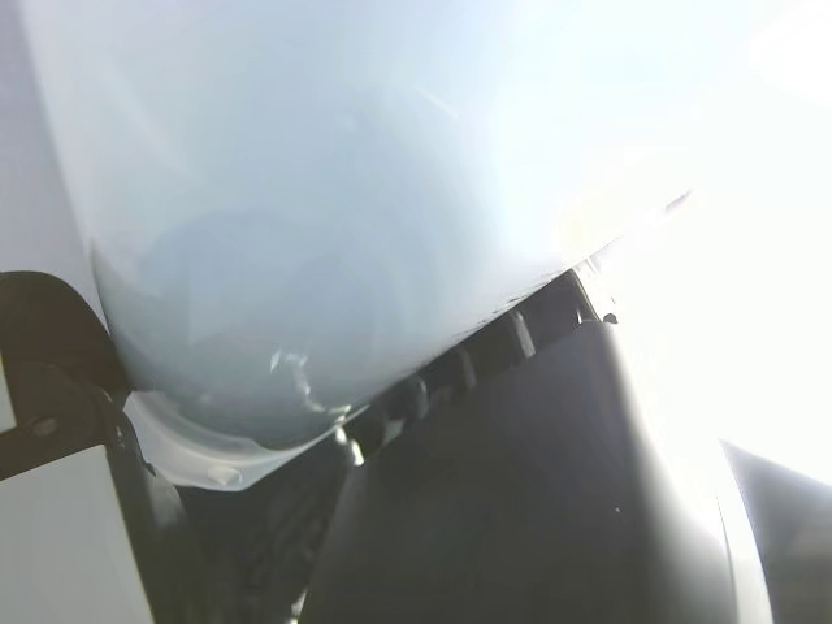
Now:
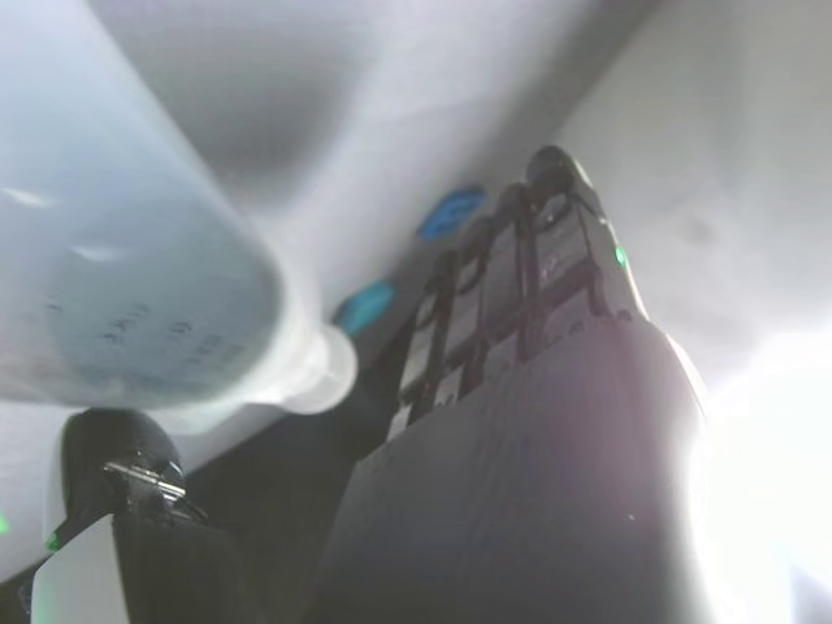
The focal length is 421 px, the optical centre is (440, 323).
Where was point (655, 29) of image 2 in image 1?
out of view
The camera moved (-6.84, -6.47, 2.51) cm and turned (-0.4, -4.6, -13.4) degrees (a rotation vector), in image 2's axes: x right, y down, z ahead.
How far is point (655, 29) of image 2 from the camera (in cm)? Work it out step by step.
Match in image 1: out of view, so can't triangulate
Depth by eye ≈ 24.2 cm
